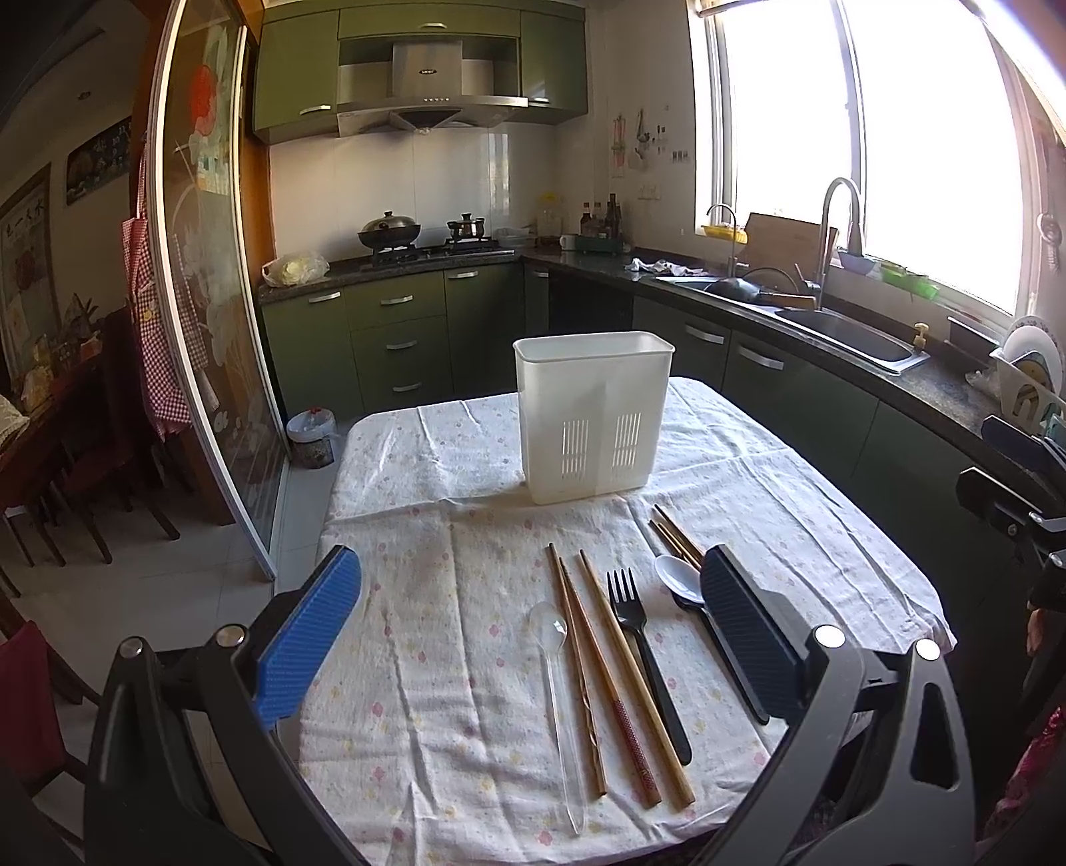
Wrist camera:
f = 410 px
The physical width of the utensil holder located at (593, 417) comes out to 5.5 in.
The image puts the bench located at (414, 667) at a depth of 10.1 in.
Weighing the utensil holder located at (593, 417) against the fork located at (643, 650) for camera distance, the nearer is the fork.
